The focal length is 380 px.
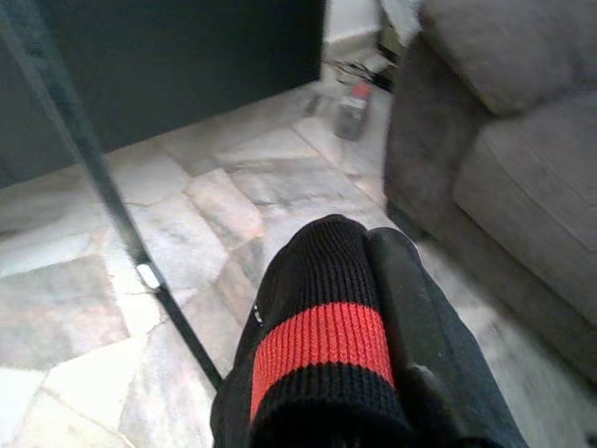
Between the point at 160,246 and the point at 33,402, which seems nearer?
the point at 33,402

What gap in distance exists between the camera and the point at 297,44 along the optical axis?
0.920 m

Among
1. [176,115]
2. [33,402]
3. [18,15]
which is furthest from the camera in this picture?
[176,115]

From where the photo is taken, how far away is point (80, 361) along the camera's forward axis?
0.757 meters

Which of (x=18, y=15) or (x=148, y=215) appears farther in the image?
(x=148, y=215)

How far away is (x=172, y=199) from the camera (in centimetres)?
104.4

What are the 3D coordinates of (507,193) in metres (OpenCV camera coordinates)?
(0.352, -0.042, 0.629)

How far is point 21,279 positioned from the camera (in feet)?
2.866

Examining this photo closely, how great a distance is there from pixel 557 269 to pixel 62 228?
1091 millimetres

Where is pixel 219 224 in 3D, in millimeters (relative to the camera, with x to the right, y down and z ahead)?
(-205, 14, 989)

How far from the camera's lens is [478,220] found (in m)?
0.721

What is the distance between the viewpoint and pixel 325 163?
1156mm

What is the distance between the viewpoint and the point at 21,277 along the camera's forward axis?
0.875 metres

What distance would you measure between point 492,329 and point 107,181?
83.1 cm

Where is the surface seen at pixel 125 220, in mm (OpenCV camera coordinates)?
(-191, 2, 417)

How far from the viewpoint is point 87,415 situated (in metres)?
0.694

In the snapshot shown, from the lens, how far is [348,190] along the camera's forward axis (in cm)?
108.4

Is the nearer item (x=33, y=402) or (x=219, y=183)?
(x=33, y=402)

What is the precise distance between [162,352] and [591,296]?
2.529 ft

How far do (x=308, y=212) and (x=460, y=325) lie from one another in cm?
95.9

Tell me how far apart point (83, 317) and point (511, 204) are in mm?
879

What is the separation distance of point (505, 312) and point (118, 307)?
2.882 ft

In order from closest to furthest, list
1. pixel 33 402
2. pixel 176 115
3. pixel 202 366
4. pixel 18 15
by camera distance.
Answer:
1. pixel 18 15
2. pixel 202 366
3. pixel 33 402
4. pixel 176 115
